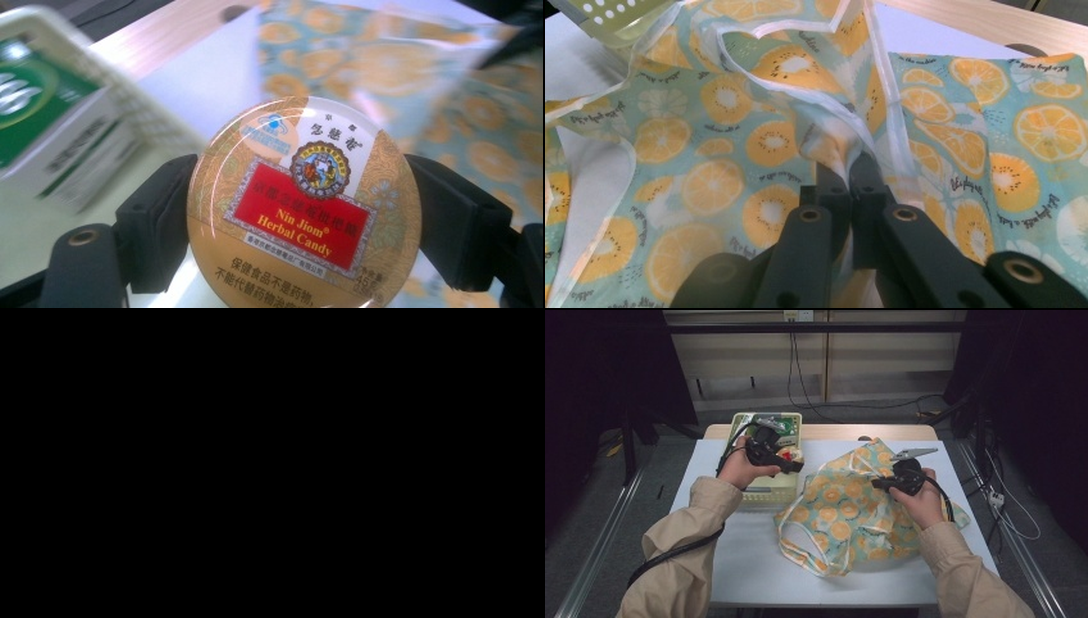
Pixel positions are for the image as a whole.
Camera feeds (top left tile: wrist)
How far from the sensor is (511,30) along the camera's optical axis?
20.5cm

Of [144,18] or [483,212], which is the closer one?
[483,212]

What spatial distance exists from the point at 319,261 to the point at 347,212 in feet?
0.047

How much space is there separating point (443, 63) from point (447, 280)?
0.357 meters

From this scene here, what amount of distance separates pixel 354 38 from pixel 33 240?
380 millimetres

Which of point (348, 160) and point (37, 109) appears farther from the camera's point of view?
point (37, 109)

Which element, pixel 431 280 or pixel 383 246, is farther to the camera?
pixel 431 280

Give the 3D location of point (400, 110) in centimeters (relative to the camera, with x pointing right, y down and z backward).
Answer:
(14.1, -4.7, -30.4)

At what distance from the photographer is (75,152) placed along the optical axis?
18.3 cm

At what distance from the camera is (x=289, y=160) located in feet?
0.241

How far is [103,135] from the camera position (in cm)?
19.9

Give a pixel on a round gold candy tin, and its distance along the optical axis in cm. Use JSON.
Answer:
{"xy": [304, 205], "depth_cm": 7.2}

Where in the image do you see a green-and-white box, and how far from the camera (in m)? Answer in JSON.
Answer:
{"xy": [33, 103], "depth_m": 0.169}

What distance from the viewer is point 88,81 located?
18.3cm

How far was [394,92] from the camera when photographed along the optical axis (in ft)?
1.036

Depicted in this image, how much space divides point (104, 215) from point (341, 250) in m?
0.210

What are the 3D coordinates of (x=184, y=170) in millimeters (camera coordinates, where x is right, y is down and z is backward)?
(-25, 5, -81)

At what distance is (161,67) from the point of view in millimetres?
301

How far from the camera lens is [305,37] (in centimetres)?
34.1
